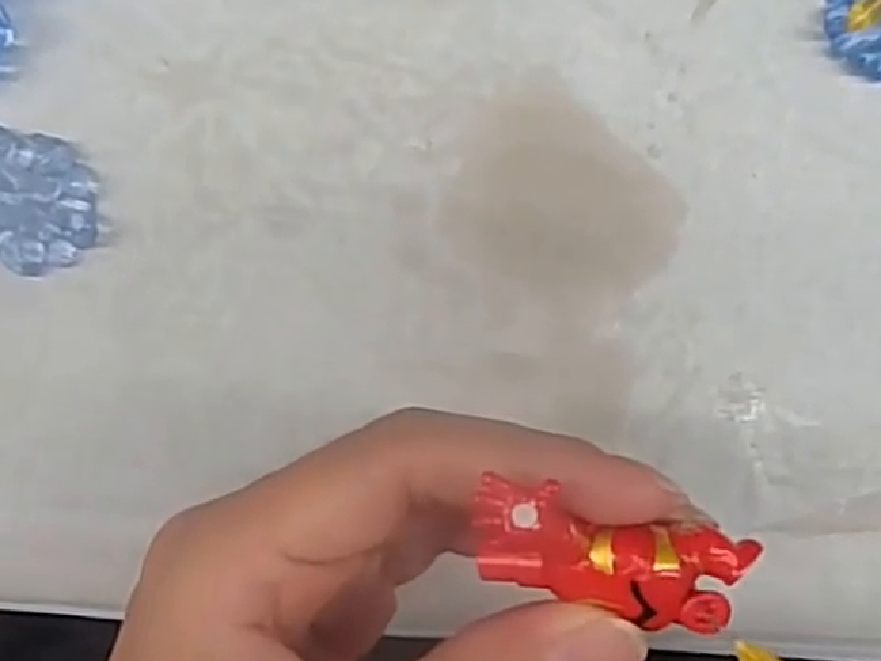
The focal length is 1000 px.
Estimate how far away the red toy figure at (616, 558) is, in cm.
15.0
